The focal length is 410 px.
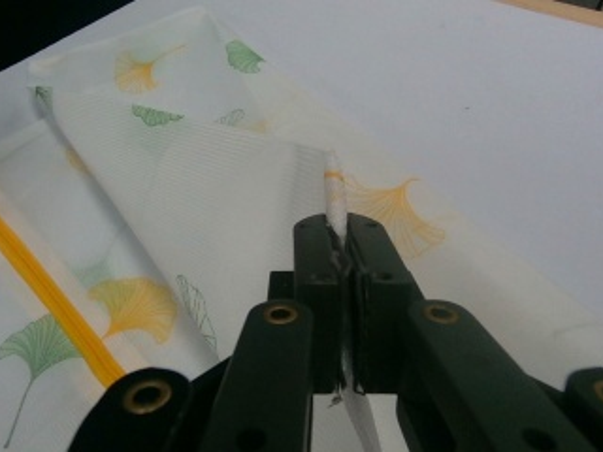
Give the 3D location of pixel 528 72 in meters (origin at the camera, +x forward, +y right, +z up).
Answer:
(0.286, 0.159, 0.108)

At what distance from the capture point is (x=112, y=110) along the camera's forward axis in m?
0.286

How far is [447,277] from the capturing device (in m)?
0.199

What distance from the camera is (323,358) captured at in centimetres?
8.1

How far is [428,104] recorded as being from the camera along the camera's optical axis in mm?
277

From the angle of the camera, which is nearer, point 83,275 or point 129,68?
point 83,275

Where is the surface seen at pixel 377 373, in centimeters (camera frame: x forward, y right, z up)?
(8.1, 1.5, -2.9)

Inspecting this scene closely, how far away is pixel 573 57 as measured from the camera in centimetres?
29.0

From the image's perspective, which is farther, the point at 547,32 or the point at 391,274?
the point at 547,32

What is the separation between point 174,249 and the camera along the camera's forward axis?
22.1cm

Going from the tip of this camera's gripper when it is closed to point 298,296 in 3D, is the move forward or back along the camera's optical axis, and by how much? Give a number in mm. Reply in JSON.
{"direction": "back", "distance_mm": 31}

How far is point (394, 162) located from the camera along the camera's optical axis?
0.249m

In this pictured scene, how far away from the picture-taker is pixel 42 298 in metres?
0.221

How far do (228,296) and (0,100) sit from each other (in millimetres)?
284

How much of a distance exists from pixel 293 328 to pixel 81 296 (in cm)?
19.0

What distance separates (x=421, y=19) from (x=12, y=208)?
1.105 feet

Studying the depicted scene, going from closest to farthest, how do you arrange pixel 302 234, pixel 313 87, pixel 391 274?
pixel 391 274 < pixel 302 234 < pixel 313 87

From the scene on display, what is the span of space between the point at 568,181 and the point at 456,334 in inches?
8.12

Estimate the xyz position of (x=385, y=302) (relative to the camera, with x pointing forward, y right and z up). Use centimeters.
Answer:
(7.9, 1.6, -1.5)

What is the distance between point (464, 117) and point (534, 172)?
0.058m

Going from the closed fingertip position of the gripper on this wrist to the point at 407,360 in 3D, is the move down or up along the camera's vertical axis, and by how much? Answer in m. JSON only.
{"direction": "down", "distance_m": 0.019}

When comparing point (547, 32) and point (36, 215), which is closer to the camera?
point (36, 215)

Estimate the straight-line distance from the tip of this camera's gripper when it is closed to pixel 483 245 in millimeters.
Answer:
127

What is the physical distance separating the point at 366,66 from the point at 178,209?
7.14 inches

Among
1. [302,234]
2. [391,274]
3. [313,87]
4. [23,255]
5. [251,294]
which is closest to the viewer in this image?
[391,274]

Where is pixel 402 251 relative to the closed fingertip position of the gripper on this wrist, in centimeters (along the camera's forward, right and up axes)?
(9.9, 4.3, -0.7)

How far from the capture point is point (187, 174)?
0.238 metres
